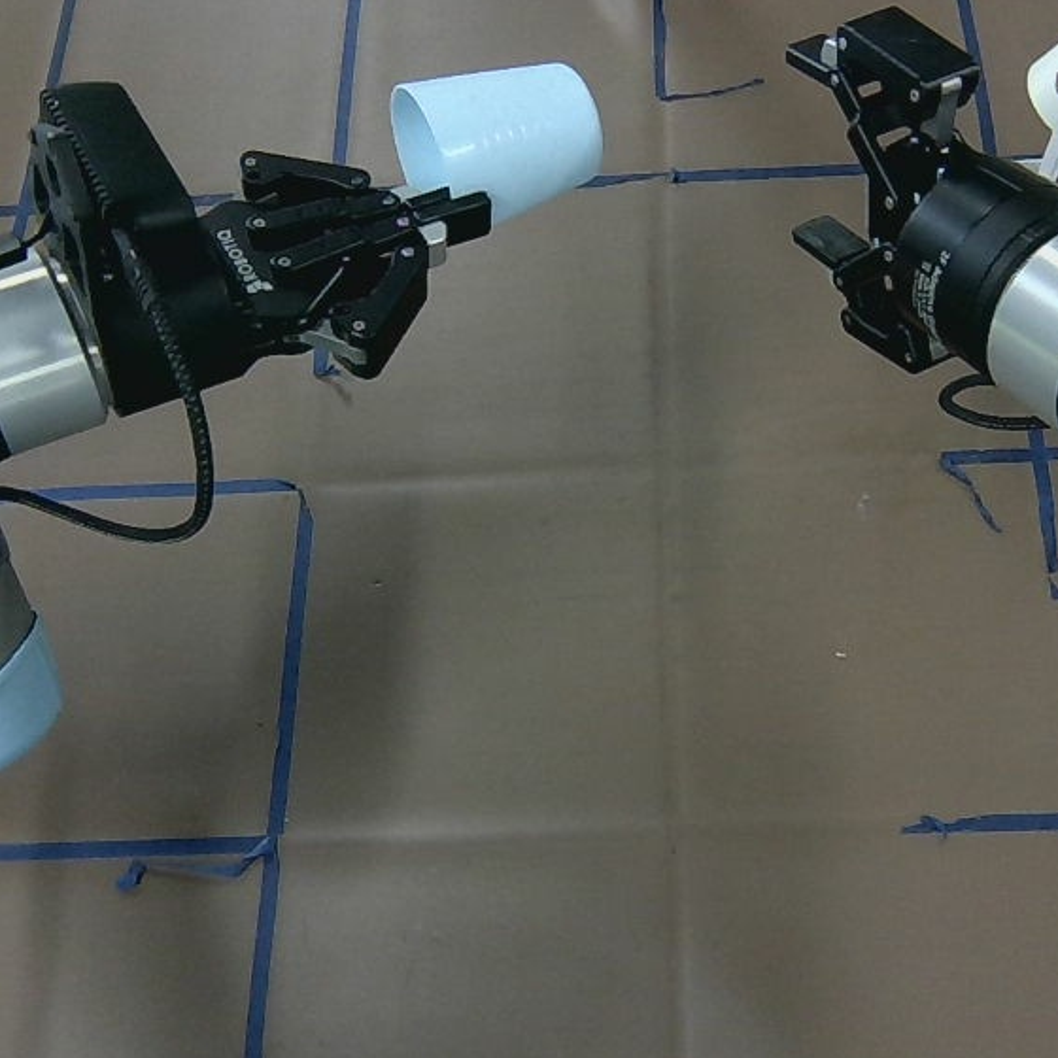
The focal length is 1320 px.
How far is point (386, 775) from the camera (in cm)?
80.9
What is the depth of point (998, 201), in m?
0.49
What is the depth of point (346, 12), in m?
1.07
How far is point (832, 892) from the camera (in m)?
0.77
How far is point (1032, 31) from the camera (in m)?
1.02
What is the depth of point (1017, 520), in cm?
86.2
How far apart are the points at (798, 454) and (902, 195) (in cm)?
35.4
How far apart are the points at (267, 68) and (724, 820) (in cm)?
68.5
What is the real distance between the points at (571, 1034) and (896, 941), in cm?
19.2
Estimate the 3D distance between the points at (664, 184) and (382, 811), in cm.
49.2
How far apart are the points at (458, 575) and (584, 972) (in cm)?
26.0
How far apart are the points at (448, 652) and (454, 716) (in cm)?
4.1
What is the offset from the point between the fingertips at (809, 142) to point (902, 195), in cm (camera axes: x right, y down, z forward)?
2.8, 4.3, -7.9
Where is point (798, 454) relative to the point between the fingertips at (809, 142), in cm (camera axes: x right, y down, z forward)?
2.6, 13.9, 26.1
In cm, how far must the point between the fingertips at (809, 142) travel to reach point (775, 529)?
30.7
